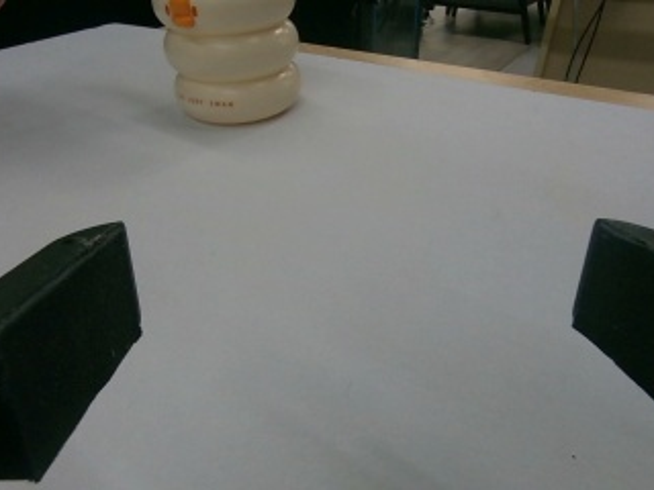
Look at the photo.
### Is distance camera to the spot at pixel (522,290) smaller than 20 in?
Yep

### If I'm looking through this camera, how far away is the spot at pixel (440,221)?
About 9.3 in.

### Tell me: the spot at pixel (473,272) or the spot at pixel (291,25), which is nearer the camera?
The spot at pixel (473,272) is nearer.

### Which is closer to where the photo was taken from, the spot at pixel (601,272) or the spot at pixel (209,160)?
The nearer one is the spot at pixel (601,272).

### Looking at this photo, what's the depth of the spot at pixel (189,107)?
Looks like 13.4 in.

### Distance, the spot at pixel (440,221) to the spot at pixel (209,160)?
Best guess: 6.3 in.

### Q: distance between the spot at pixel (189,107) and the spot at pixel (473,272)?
They're about 9.8 in apart.

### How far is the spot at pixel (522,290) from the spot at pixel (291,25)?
Estimated: 10.2 in.

